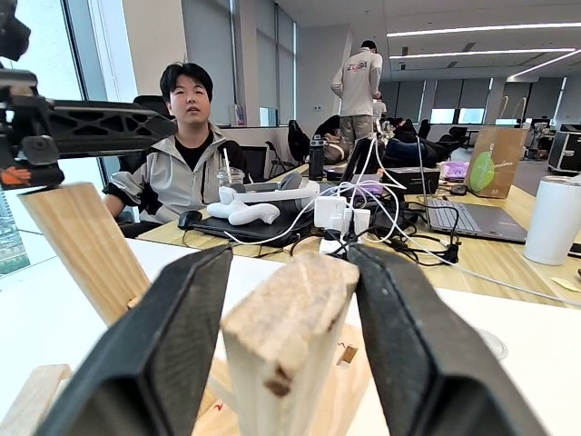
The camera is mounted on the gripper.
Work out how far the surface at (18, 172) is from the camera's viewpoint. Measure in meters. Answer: That's 0.143 m.
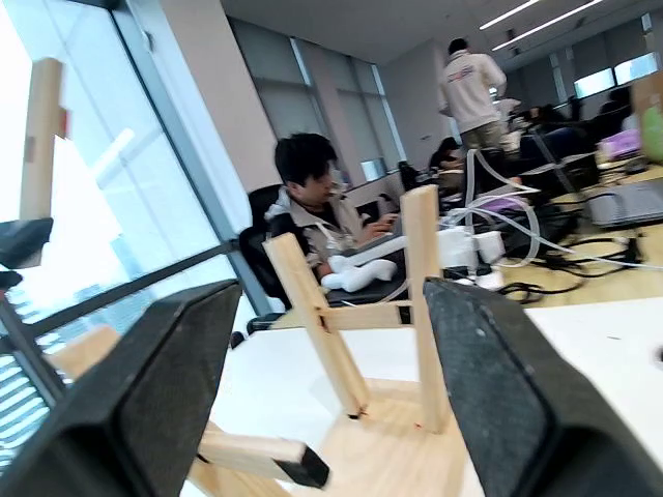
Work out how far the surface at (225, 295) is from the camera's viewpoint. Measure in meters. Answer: That's 0.089 m.
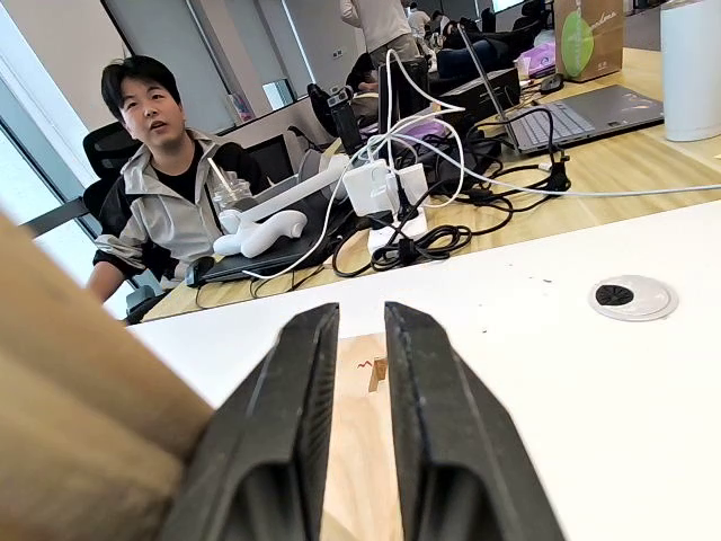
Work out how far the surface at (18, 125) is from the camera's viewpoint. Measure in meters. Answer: That's 1.323 m.
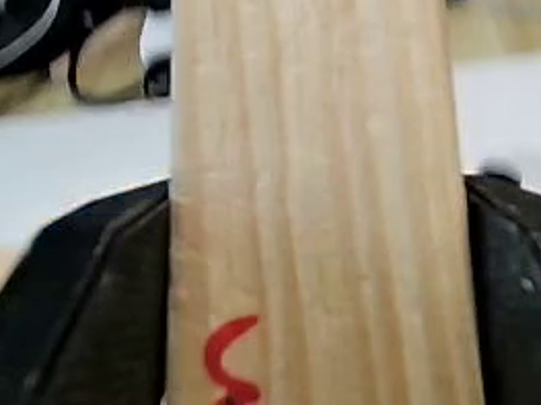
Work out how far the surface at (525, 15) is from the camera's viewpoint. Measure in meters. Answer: That's 0.491 m.
